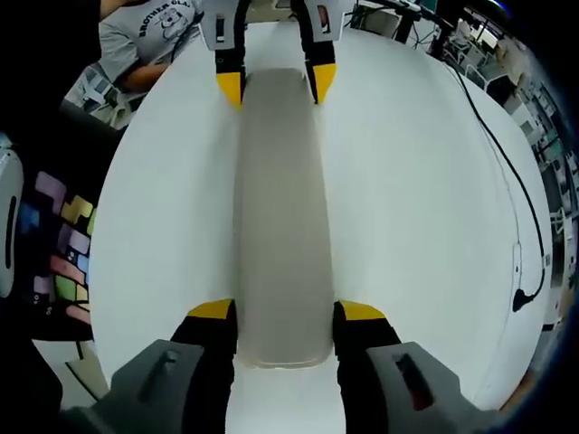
[request] I need the width of the case at (x=280, y=209).
A) 25 millimetres
B) 51 millimetres
C) 35 millimetres
[reply] B) 51 millimetres
[request] From the camera, how far is the case at (x=280, y=209)?
A) 101 millimetres
B) 243 millimetres
C) 65 millimetres
D) 157 millimetres
[reply] A) 101 millimetres
